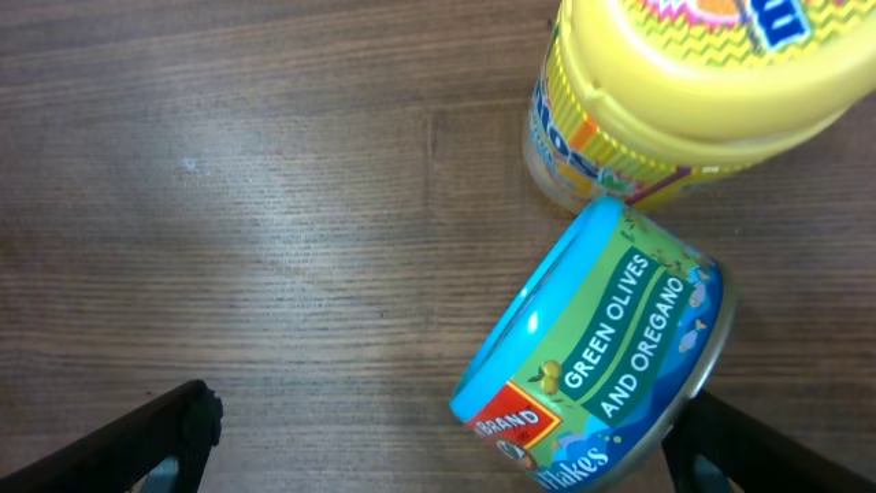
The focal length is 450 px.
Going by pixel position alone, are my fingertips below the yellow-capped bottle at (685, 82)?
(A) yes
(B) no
(A)
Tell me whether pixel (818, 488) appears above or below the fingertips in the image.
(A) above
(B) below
(B)
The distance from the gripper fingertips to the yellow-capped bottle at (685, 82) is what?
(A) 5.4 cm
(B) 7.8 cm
(B)
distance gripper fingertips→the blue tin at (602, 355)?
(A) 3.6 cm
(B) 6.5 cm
(A)
